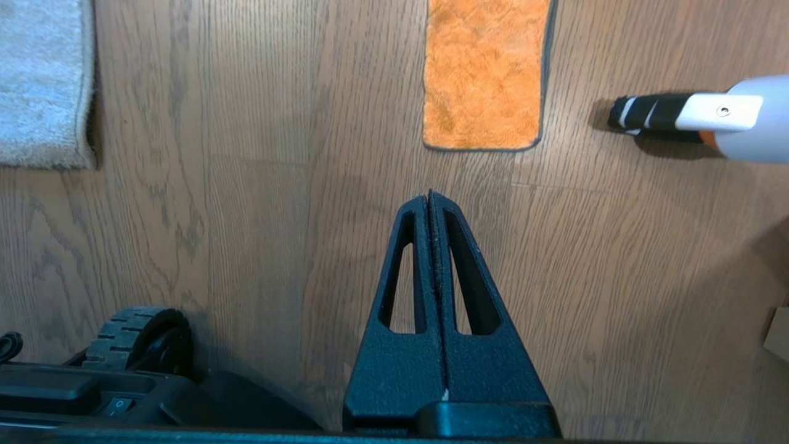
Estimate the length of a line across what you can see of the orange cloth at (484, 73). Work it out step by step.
True span ≈ 13.5 cm
Edge pixels: (424, 70), (541, 76)
Apparent span = √((541 - 424)² + (76 - 70)²) = 117 px
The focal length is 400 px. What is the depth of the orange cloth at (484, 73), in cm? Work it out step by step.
Depth = focal length · true span / apparent span = 400 · 13.5 / 117 = 46.2 cm
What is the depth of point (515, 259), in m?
0.507
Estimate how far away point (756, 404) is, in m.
0.538
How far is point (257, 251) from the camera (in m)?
0.522
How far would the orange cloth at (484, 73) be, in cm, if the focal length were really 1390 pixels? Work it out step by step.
Depth = focal length · true span / apparent span = 1390 · 13.5 / 117 = 160.4 cm
